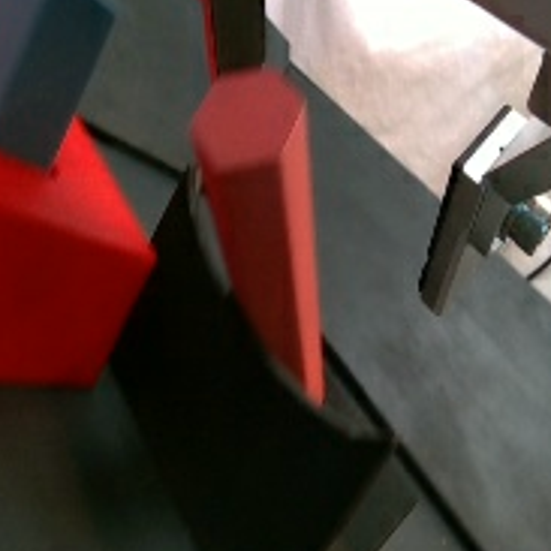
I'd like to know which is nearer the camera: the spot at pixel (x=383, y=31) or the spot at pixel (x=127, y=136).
spot at pixel (x=127, y=136)

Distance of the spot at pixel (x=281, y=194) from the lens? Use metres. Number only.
0.131

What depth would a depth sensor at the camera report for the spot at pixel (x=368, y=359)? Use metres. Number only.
0.394

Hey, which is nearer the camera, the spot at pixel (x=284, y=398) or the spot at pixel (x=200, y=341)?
spot at pixel (x=284, y=398)

